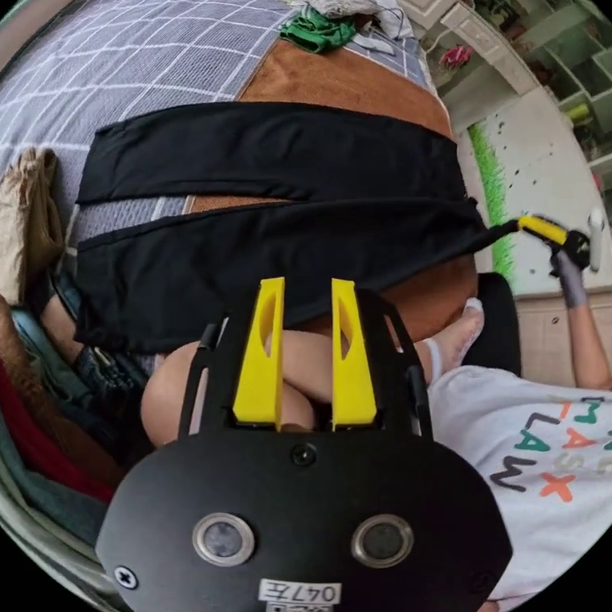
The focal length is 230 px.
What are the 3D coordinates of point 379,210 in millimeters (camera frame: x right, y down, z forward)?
(225, -285, 623)

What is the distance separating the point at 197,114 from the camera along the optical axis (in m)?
0.50

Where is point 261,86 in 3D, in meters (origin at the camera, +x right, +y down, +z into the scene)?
(-0.164, -0.784, 0.562)

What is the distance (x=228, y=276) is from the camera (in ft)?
1.78

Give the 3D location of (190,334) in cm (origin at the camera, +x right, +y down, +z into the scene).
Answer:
(-28.2, 7.4, 51.3)

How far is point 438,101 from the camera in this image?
0.87m

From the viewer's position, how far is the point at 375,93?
719mm

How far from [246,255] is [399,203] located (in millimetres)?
485

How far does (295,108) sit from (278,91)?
0.354 ft

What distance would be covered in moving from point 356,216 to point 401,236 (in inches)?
6.63

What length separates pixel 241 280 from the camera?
0.55 m

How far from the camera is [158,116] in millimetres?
456

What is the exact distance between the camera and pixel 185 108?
481 millimetres

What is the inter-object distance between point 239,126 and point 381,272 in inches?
24.68

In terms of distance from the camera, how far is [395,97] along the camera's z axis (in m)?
0.76

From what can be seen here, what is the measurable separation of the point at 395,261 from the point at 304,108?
63.2 centimetres

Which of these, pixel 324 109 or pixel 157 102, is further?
pixel 324 109

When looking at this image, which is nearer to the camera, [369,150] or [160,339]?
[160,339]

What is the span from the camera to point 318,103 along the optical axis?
62.9 centimetres

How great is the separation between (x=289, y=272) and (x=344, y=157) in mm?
434
